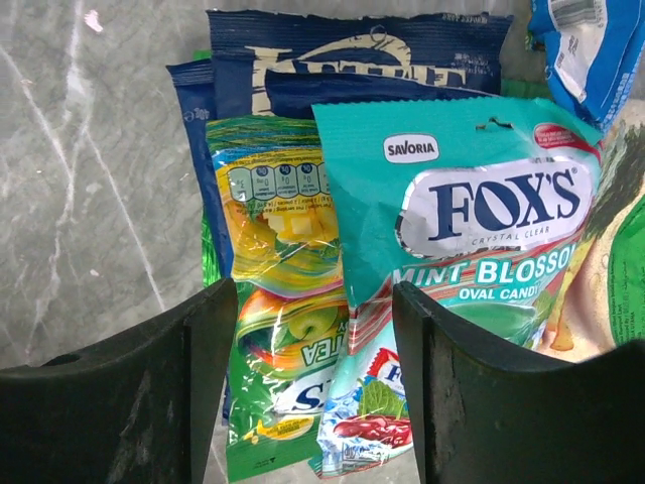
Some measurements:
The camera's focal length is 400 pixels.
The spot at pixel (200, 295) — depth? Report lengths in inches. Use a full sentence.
The spot at pixel (200, 295) sits 4.8 inches from the camera.
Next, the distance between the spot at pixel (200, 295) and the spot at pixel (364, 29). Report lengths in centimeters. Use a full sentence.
From the spot at pixel (200, 295) to the spot at pixel (364, 29) it is 14.1 centimeters.
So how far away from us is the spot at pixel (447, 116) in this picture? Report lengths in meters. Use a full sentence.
The spot at pixel (447, 116) appears at a camera distance of 0.145 meters.
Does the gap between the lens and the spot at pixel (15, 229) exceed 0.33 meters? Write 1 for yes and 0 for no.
0
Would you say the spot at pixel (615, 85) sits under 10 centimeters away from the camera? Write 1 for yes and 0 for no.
0
